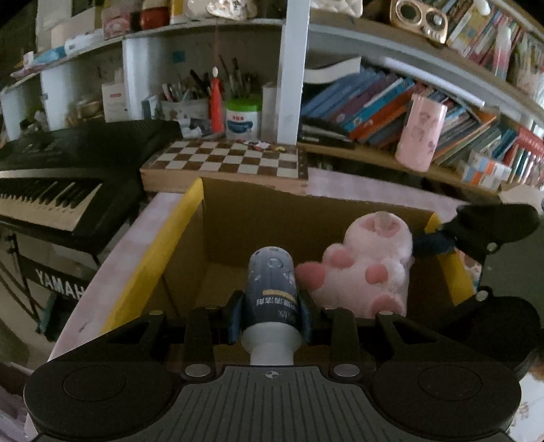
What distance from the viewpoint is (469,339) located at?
0.084 metres

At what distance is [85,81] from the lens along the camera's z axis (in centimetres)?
62.9

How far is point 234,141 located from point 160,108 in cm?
32.7

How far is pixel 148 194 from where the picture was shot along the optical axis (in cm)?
41.0

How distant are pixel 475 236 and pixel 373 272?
3.09 inches

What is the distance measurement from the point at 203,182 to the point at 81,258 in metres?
1.079

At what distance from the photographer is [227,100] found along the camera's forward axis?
568 mm

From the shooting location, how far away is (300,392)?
0.171ft

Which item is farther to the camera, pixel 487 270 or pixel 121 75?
pixel 121 75

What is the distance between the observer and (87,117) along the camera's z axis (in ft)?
2.000

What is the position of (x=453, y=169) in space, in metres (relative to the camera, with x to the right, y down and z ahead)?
(0.475, -0.173, 0.534)

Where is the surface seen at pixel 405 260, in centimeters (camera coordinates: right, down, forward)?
(9.6, 1.9, 16.7)

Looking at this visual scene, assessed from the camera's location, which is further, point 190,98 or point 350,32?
point 190,98

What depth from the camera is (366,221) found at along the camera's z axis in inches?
7.24

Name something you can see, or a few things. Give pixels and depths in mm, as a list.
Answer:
- pink-checked desk [357,185]: 478 mm

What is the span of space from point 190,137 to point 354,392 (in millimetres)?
626

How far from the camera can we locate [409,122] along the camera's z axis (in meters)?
0.439
